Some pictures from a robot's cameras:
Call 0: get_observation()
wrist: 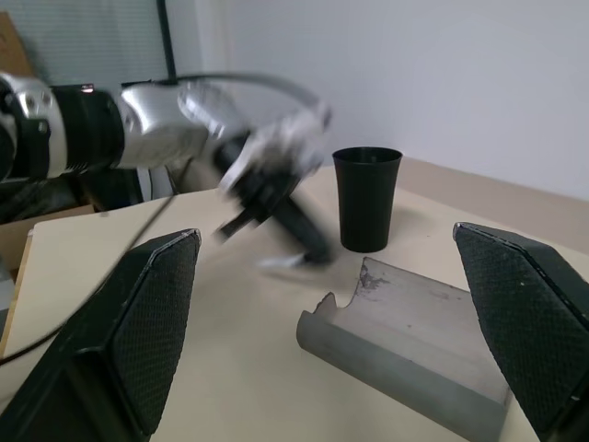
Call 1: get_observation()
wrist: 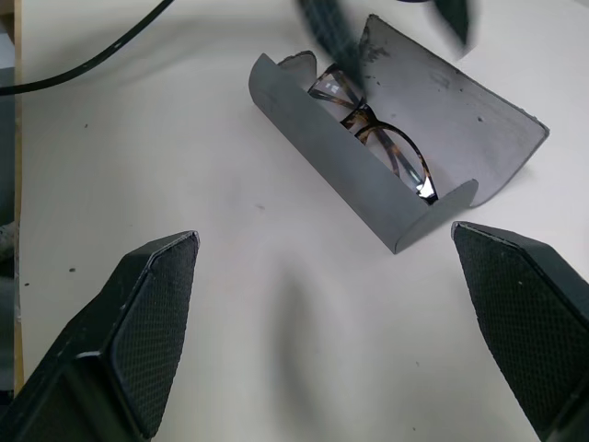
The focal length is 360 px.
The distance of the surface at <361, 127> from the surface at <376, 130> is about 11 millimeters.
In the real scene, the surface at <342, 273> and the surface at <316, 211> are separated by 42 millimeters, point to point.
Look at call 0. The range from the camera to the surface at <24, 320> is 358 millimeters.
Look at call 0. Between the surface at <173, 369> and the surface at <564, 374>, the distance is 75 millimeters.
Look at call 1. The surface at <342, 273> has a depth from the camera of 180 millimeters.
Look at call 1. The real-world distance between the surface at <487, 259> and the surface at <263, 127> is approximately 191 millimeters.
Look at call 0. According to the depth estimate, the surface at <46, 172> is 250 millimeters from the camera.
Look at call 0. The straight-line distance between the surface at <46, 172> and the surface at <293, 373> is 231 millimeters.
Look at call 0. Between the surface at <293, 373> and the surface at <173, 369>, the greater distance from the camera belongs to the surface at <293, 373>.
